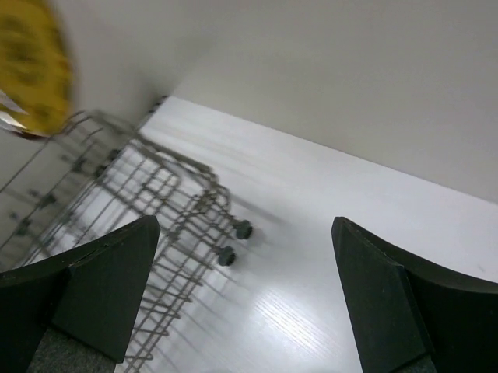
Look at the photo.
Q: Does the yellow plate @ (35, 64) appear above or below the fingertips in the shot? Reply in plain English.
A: The yellow plate @ (35, 64) appears above the fingertips in the shot.
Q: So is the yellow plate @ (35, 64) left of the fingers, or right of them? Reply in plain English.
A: I'm going with left.
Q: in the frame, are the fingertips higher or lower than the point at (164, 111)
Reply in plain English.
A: The fingertips are lower in the frame.
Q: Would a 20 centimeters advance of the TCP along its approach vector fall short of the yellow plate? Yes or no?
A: No.
